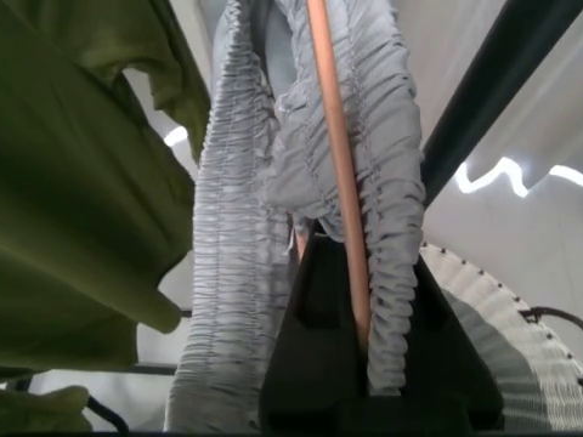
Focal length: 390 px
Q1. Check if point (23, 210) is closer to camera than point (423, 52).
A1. Yep

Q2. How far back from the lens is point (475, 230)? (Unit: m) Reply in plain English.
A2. 1.248m or so.

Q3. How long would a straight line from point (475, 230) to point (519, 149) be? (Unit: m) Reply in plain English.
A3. 0.305m or so.

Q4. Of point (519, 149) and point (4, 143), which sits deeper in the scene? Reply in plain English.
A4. Looks like point (519, 149).

